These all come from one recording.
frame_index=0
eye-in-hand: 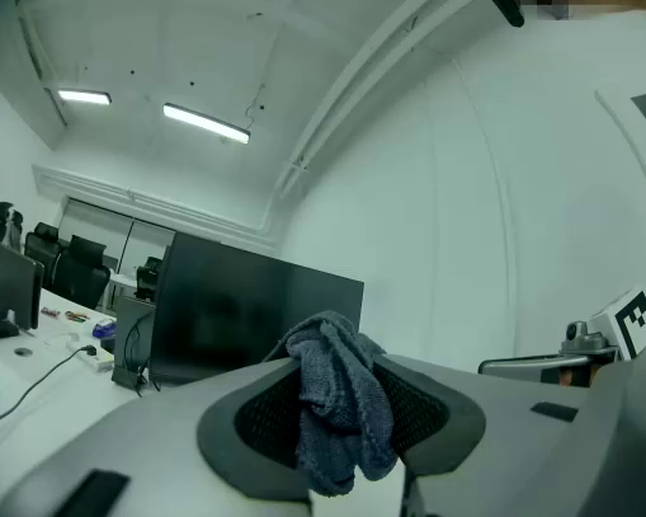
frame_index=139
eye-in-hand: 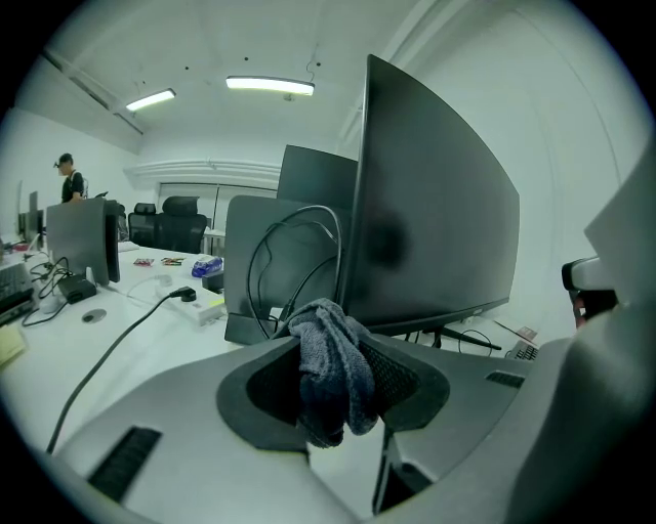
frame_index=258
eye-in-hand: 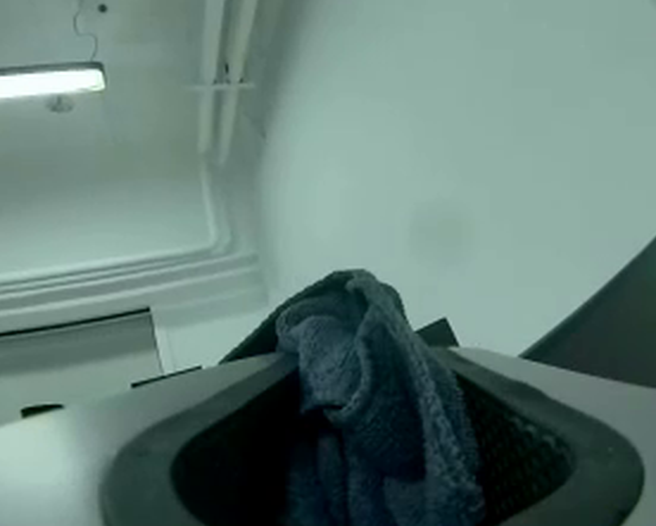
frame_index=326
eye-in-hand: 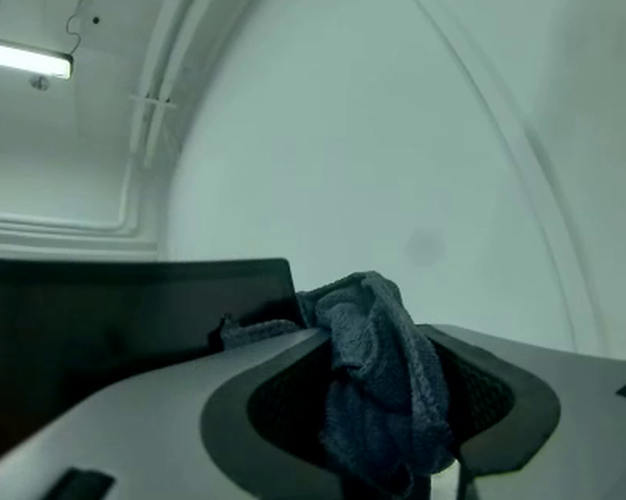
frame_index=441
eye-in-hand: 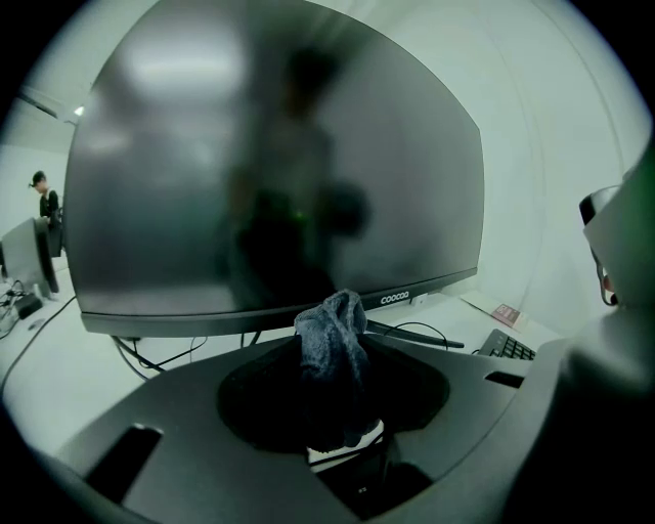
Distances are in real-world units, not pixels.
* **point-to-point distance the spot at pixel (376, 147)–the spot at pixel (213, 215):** 0.14 meters
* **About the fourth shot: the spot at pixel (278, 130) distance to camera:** 0.69 meters
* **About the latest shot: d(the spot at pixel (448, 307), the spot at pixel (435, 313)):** 0.06 meters
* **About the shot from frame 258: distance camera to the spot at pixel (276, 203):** 2.62 meters
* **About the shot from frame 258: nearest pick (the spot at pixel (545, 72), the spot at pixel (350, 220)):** The spot at pixel (545, 72)
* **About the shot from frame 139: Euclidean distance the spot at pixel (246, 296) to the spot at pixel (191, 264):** 0.54 meters
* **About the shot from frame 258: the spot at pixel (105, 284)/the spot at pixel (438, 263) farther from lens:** The spot at pixel (105, 284)
